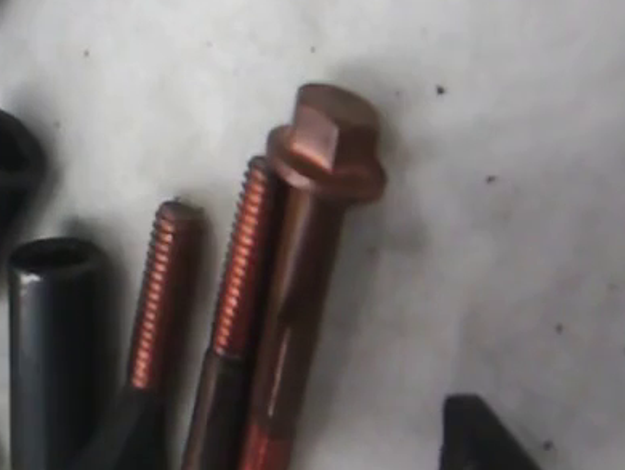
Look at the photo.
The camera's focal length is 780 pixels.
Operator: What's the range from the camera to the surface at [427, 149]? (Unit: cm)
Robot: 11.1 cm or so.
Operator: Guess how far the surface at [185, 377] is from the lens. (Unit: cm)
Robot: Maybe 13.4 cm.
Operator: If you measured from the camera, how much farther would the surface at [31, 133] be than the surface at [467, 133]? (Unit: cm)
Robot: Something like 2.7 cm.
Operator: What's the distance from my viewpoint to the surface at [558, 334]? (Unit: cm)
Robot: The surface at [558, 334] sits about 11.1 cm away.
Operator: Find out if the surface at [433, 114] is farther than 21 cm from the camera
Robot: nope
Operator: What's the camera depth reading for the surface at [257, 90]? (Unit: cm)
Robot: I'd say 11.8 cm.
